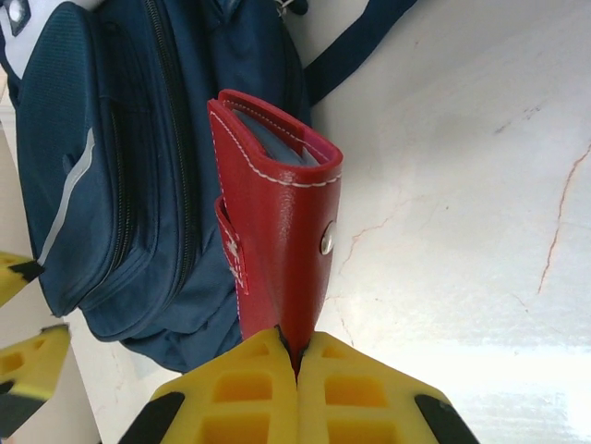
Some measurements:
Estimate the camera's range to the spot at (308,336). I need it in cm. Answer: 8.3 cm
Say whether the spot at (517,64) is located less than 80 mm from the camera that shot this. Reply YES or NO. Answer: NO
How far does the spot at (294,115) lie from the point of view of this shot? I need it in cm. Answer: 20.3 cm
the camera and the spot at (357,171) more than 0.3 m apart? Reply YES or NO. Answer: NO
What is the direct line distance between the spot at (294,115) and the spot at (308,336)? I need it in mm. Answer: 147 mm
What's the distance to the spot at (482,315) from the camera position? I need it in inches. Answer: 7.6 in
